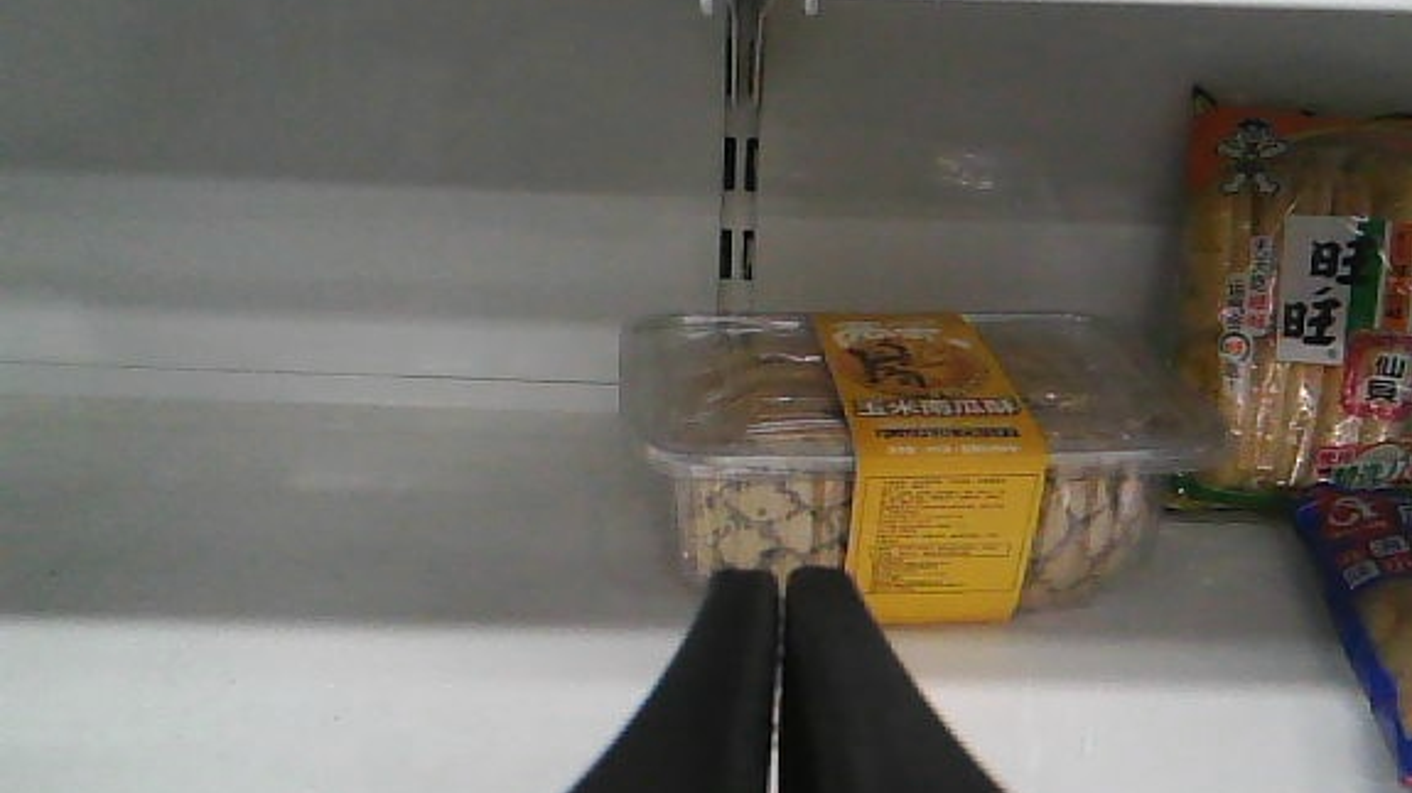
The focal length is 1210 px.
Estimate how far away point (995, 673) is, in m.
0.470
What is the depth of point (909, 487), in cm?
45.0
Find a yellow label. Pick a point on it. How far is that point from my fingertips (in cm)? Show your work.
Where the fingertips would meet: at (783, 652), depth ≈ 12.0 cm
Yellow label: at (951, 448), depth ≈ 45.0 cm
Forward = object depth - fingertip depth = 45.0 - 12.0 = 33.0 cm
Right of the fingertips ≈ 6.3 cm
Down from the fingertips ≈ 0.6 cm
Total distance = √(forward² + right² + down²) = √(33.0² + 6.3² + 0.6²) = 33.6 cm
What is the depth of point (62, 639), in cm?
47.2
